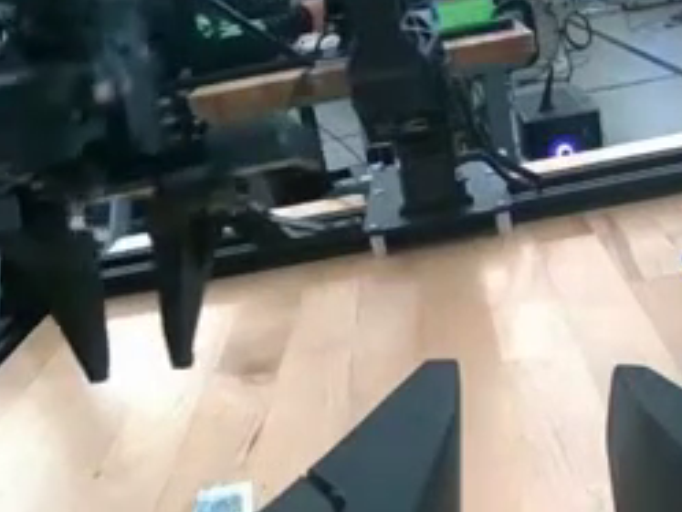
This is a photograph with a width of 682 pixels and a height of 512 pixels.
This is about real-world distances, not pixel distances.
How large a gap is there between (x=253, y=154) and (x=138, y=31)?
0.268ft

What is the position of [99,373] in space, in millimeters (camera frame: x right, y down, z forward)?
(-105, 52, 409)

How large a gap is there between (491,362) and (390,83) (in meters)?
0.263

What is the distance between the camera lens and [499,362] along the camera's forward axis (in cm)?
53.7

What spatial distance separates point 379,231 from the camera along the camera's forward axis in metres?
0.748

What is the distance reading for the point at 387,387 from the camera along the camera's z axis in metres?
0.537

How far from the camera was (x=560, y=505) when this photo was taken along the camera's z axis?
396 millimetres

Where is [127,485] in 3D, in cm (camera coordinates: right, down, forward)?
(-11.3, 12.4, 49.3)

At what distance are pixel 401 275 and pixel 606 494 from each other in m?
0.336

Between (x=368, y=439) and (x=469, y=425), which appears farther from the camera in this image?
(x=469, y=425)

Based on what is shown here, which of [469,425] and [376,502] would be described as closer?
[376,502]

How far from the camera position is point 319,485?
0.238ft

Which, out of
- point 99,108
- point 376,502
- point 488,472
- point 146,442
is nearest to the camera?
point 376,502

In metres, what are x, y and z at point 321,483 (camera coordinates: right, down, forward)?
(-0.001, 0.019, 0.073)

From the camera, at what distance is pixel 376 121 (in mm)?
718

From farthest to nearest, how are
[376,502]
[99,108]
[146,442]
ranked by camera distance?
1. [146,442]
2. [99,108]
3. [376,502]

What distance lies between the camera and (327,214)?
0.798 meters

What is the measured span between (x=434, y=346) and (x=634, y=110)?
279.7 cm

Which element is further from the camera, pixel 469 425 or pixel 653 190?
pixel 653 190

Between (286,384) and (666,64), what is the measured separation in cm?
362.3

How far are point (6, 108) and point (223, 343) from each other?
34.3cm

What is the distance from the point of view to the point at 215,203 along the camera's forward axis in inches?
15.12

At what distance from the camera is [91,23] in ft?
1.250
